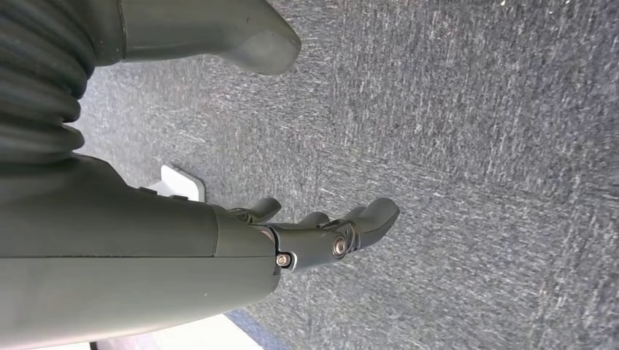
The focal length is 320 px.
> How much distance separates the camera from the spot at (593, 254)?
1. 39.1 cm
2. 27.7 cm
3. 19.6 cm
1. 39.1 cm
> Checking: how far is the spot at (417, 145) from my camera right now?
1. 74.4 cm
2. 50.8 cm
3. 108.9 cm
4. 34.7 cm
2. 50.8 cm
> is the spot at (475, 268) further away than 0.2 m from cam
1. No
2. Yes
2. Yes
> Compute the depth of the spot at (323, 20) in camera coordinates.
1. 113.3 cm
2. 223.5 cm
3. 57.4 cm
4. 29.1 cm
3. 57.4 cm
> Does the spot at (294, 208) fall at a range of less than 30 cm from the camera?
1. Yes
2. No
2. No
